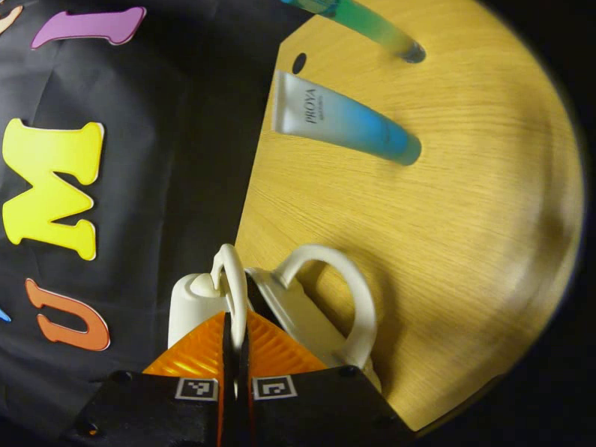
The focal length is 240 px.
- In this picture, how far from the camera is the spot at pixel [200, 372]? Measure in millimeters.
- About 72 millimeters.
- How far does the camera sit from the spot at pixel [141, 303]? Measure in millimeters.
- About 480 millimeters.
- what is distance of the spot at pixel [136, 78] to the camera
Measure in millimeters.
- About 309 millimeters.
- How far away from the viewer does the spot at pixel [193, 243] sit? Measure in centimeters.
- About 49.0 centimeters.
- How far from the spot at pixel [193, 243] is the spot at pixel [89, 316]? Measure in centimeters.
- About 42.8 centimeters.
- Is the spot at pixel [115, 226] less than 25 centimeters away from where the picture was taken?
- No.
